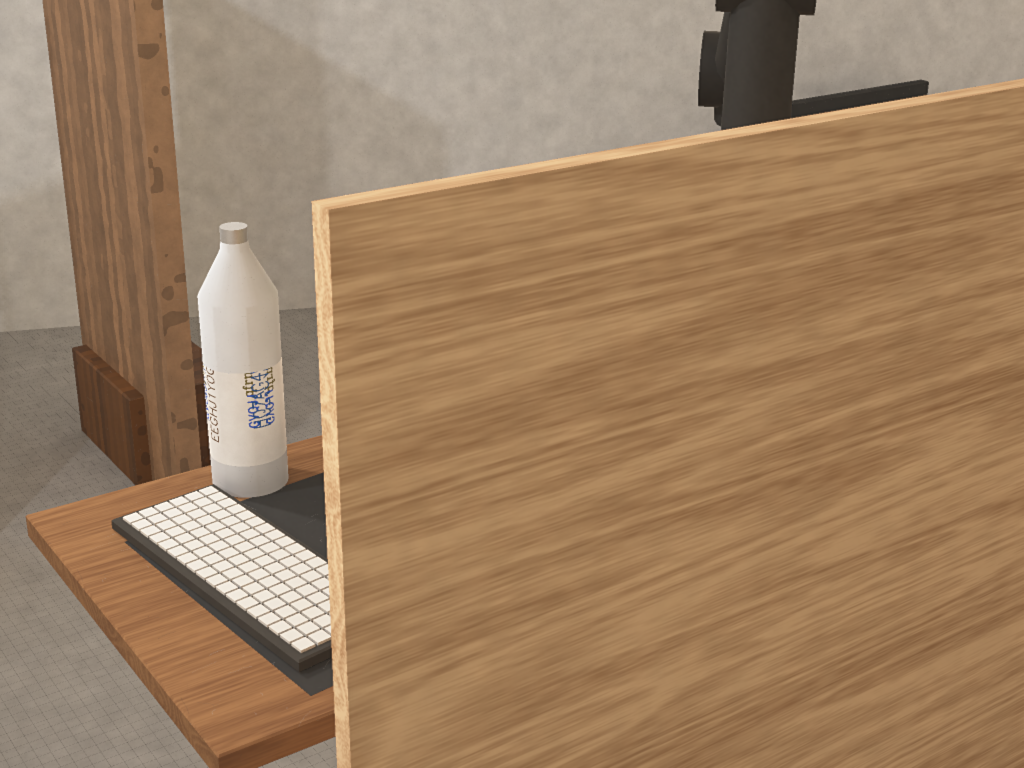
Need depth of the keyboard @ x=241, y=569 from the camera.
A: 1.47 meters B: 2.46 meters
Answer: A
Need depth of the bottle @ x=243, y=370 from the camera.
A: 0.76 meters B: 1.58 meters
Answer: B
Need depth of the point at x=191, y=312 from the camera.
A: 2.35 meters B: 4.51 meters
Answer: B
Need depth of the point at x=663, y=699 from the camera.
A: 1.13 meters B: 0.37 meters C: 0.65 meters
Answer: A
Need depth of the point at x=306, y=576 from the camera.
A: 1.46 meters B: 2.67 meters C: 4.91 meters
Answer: A
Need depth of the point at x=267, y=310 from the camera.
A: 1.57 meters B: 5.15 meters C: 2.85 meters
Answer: A
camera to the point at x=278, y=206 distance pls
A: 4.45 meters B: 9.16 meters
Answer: A
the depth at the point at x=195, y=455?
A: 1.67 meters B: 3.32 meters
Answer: B
